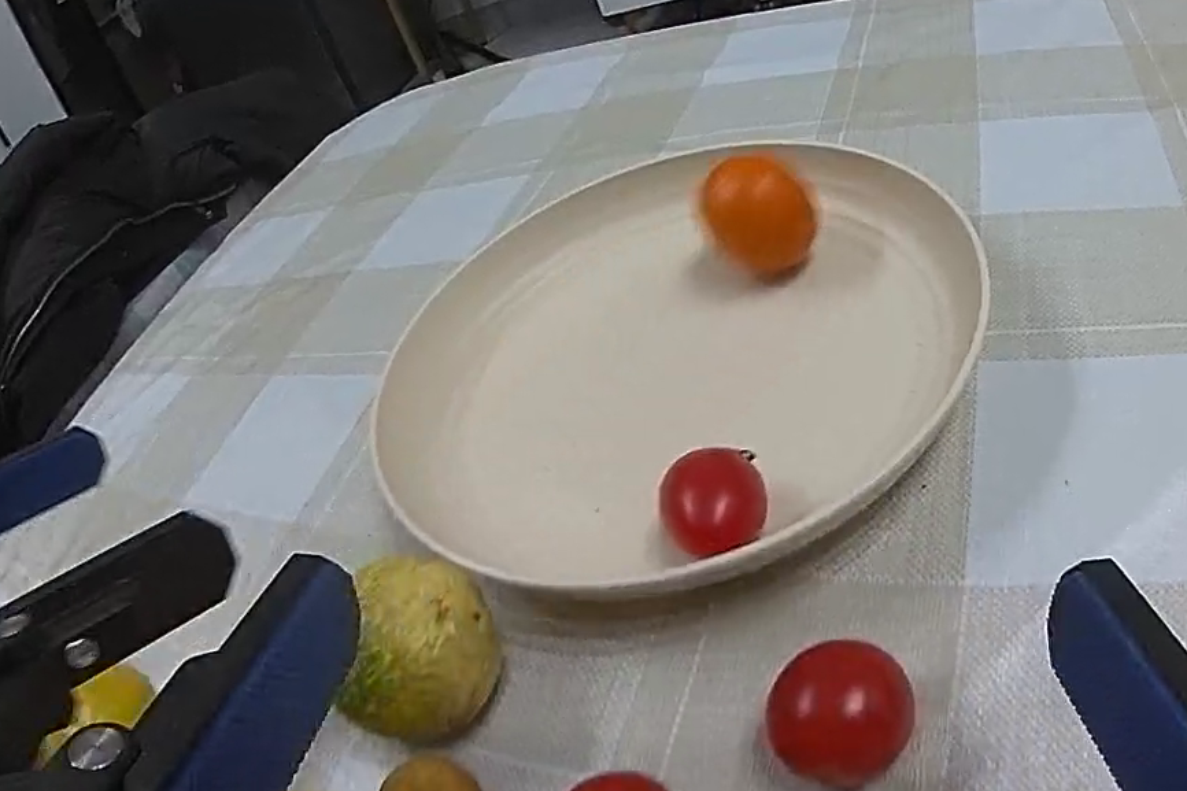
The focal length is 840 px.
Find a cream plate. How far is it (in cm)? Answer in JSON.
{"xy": [592, 350], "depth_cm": 29.0}
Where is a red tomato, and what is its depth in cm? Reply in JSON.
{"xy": [843, 703], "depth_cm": 14.6}
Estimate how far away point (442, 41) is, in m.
2.39
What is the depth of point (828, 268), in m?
0.28
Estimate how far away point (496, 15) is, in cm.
241.1
